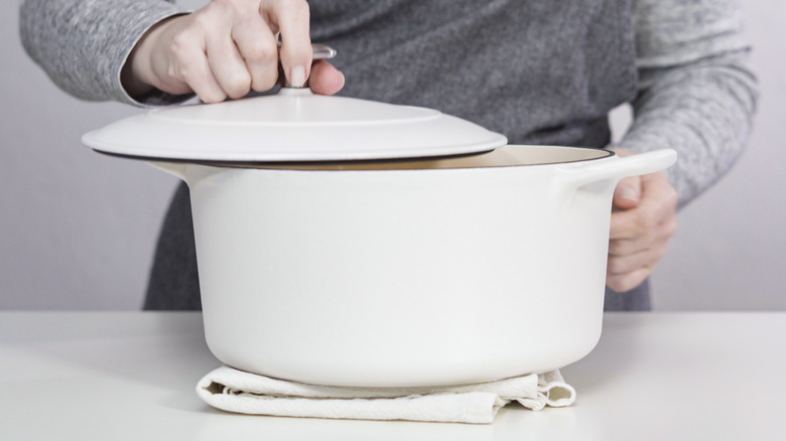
**From end to end, how long is the white dutch oven pot? I need it in millimeters.**
~325 mm

**Need depth of the white kitchen towel from the camera. I need it in millimeters.**
~838 mm

**Length of the pot lid? I need it in millimeters.**
~258 mm

**the depth at the pot lid? I need it in millimeters.**
~800 mm

